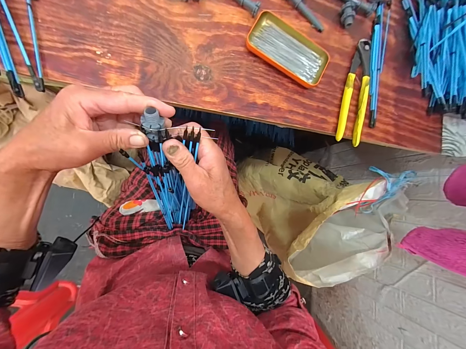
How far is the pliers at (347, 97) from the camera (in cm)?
38.6
